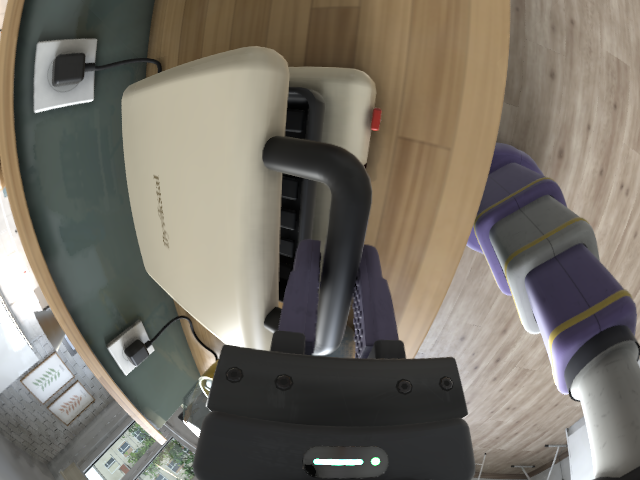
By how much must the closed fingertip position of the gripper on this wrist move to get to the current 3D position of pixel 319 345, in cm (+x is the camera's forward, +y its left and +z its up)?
(0.1, 0.9, -4.8)

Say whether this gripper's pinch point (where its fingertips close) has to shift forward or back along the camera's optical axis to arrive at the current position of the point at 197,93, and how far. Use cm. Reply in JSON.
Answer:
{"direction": "back", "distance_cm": 2.8}

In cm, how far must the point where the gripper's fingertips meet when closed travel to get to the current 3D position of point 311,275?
2.8

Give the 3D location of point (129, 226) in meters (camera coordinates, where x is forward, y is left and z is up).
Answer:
(0.326, 0.291, 0.021)

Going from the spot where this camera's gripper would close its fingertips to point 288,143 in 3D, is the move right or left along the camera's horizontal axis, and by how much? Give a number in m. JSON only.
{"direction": "left", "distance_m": 0.021}

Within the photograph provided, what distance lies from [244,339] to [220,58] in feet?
0.524

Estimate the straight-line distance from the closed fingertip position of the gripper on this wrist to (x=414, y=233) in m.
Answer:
0.122

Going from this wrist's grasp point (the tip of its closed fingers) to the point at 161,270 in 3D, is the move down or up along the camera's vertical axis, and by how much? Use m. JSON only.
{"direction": "down", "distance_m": 0.020}

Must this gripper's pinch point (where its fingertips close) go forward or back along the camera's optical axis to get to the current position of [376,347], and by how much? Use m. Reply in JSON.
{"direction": "back", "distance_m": 0.051}

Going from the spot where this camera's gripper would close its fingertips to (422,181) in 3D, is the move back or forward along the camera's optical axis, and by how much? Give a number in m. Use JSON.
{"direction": "forward", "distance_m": 0.074}

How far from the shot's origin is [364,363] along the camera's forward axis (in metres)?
0.065

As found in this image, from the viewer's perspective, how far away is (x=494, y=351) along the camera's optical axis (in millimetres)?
1194

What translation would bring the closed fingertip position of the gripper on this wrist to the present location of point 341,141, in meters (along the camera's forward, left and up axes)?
(0.038, -0.006, 0.074)

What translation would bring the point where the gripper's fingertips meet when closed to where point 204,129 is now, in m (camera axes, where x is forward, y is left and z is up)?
(-0.023, 0.062, 0.059)

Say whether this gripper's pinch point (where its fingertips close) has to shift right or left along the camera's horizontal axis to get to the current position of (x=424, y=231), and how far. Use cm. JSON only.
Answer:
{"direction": "right", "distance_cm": 8.4}

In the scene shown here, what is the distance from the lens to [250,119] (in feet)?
0.317

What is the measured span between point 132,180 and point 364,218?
0.201 m

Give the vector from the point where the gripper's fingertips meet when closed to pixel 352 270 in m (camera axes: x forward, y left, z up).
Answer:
(-0.023, -0.005, -0.005)

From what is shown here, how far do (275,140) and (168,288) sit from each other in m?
0.180

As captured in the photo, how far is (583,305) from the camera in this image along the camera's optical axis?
8.40 inches
